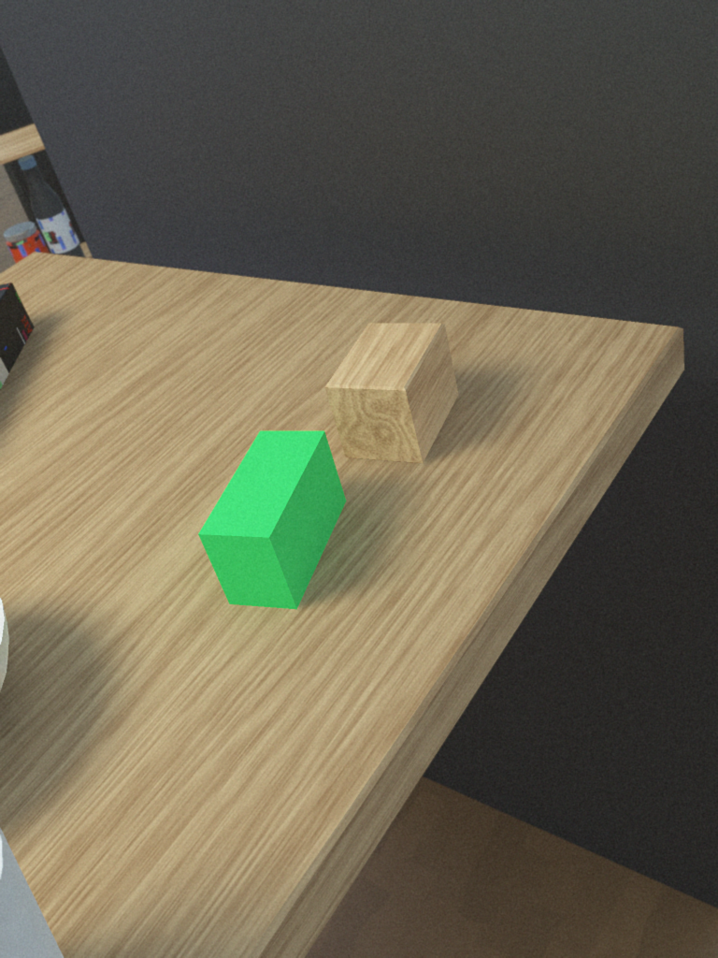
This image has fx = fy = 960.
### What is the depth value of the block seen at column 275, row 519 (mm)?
390

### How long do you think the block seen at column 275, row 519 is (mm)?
84

